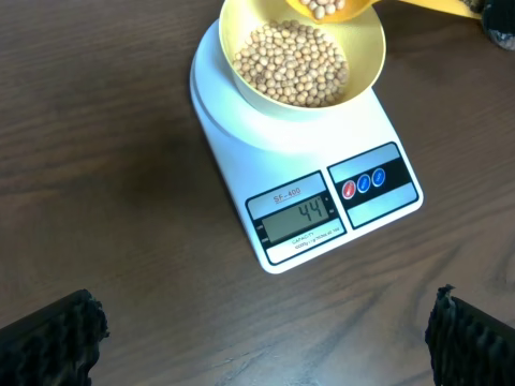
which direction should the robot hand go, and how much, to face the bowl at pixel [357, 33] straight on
2.7 inches right and 2.5 inches up, roughly.

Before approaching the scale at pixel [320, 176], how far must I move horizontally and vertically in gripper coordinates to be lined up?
Move the gripper 1.6 inches right and 1.6 inches down.

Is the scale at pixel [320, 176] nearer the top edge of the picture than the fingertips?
Yes.

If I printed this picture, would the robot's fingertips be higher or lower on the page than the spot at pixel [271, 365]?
The robot's fingertips are higher in the picture.

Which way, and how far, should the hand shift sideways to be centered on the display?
Probably 1.2 inches right.

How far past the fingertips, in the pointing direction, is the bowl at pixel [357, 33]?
Close to 9.0 inches.

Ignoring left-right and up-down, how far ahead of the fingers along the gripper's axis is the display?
About 6.8 inches.

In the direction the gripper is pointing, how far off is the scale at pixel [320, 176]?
Around 7.4 inches forward.

